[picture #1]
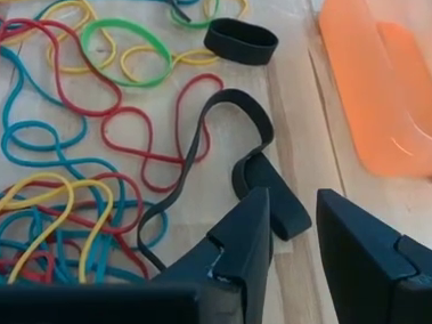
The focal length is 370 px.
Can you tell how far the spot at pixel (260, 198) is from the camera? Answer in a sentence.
That's 0.096 m.
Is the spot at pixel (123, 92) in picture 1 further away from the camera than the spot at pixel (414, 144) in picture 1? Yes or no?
Yes
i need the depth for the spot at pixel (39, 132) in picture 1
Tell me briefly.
Roughly 0.227 m from the viewpoint.
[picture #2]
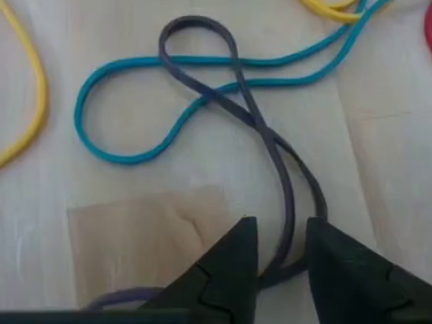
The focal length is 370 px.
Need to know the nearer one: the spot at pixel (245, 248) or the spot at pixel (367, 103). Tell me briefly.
the spot at pixel (245, 248)
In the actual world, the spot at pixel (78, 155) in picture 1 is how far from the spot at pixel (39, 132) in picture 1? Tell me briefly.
Roughly 0.026 m.
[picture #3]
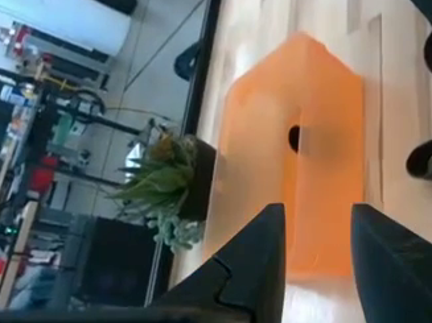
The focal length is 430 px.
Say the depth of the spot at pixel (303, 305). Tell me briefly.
Depth: 0.332 m.
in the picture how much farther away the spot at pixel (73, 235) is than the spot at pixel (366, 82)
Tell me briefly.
About 2.643 m.
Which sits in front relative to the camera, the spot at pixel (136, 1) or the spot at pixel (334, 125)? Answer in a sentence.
It's the spot at pixel (334, 125).
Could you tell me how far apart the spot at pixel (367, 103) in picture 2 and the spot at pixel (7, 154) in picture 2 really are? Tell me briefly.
Approximately 0.107 m.
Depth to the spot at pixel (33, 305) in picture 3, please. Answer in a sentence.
The depth is 2.997 m.
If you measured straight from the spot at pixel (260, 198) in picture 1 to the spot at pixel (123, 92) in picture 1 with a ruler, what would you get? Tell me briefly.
Around 0.179 m, point to point.
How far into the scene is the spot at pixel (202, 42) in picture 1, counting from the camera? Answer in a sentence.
That's 0.284 m.
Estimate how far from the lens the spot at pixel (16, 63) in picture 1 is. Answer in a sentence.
It's roughly 0.243 m from the lens.
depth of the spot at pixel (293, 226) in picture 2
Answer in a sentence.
It's 0.108 m away.
